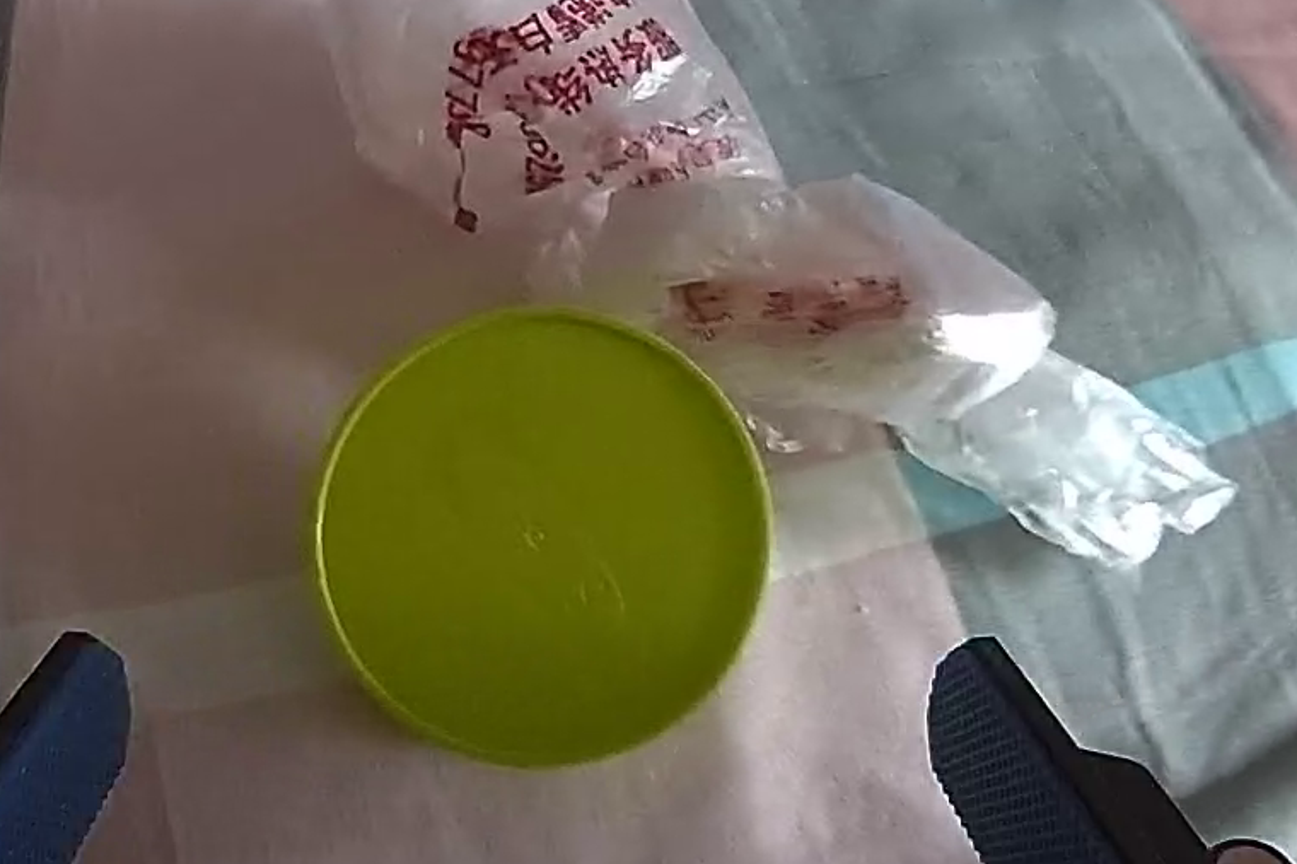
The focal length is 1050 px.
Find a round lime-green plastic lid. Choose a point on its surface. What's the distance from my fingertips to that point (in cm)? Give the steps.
Where the fingertips would meet: at (518, 640), depth ≈ 13.1 cm
Round lime-green plastic lid: at (546, 501), depth ≈ 12.2 cm
Forward = object depth − fingertip depth = 12.2 − 13.1 = -0.9 cm
Right of the fingertips ≈ 0.3 cm
Down from the fingertips ≈ -1.9 cm
Distance = √(forward² + right² + down²) = √((-0.9)² + 0.3² + (-1.9)²) = 2.1 cm
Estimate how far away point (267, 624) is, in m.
0.13
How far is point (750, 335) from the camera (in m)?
0.13
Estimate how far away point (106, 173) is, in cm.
16.4
